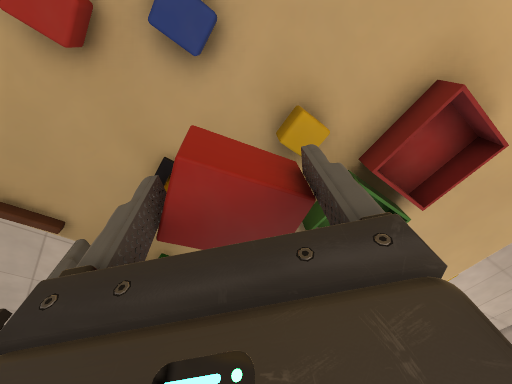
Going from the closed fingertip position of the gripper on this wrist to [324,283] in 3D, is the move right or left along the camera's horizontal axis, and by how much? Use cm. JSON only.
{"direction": "right", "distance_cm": 3.2}

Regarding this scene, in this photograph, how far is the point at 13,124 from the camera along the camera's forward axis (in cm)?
26.4

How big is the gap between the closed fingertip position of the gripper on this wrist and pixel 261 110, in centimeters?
15.9

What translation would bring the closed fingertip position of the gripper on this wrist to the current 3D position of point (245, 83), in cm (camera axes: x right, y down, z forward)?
(0.4, -11.4, 11.1)

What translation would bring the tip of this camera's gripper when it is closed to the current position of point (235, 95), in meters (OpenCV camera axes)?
(-0.009, -0.103, 0.117)

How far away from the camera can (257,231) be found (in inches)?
5.42

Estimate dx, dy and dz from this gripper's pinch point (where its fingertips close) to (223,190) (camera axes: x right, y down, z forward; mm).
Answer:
(-1, 12, -33)

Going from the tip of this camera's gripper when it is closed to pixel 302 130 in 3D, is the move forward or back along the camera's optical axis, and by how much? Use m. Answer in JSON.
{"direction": "forward", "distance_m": 0.115}

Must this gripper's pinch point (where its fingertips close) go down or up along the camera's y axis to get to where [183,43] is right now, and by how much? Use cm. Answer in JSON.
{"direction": "up", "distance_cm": 12.8}

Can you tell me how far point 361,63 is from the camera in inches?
10.29

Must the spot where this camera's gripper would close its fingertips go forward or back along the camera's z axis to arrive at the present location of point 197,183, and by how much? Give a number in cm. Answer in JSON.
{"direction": "back", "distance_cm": 3.6}

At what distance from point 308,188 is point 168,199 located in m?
0.080

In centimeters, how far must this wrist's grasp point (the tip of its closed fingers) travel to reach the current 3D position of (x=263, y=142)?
16.5

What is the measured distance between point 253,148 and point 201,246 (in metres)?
0.073

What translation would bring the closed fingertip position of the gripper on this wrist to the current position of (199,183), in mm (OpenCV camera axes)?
(-13, 8, -36)

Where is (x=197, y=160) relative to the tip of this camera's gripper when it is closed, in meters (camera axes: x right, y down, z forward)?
(-0.013, -0.003, -0.041)

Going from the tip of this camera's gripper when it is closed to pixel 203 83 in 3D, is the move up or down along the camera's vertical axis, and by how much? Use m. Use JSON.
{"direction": "up", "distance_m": 0.112}

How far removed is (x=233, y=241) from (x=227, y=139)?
0.067 meters

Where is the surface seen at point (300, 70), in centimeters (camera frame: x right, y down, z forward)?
(5.2, -14.1, 26.0)

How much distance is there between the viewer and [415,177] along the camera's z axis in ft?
1.173
